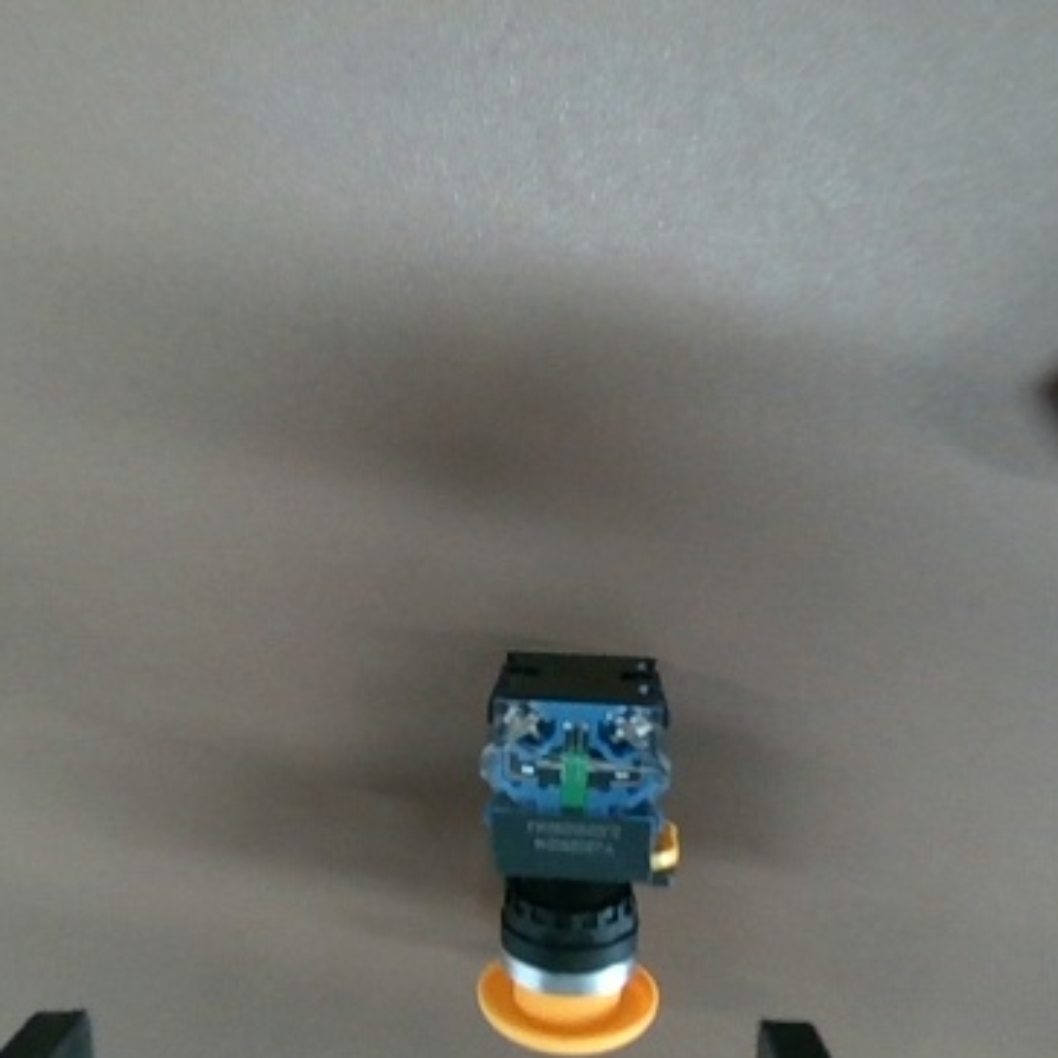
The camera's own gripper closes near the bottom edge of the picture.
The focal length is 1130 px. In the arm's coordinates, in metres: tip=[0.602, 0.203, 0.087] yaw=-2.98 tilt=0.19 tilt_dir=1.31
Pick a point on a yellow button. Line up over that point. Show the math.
Yellow button: pixel (575, 837)
Spot straight below the gripper: (476, 842)
Error right in the picture ~ 0.020 m
Error up in the picture ~ 0.002 m
Picture right, in the arm's axes = (cos(yaw), sin(yaw)) = (cos(-2.98), sin(-2.98)) = (-0.987, -0.161)
Picture up, in the arm's axes = (-sin(yaw), cos(yaw)) = (0.161, -0.987)
Move = error right * picture right + error up * picture up = 0.020 * (-0.987, -0.161) + 0.002 * (0.161, -0.987) = (-0.019, -0.005) m
Target = tip + move = (0.602, 0.203) + (-0.019, -0.005) = (0.583, 0.198) m
Distance to move = sqrt((-0.019)**2 + (-0.005)**2) = 0.01965 m
Lined up to begin with (within 0.02 m)? 0.01965 < 0.02, so yes
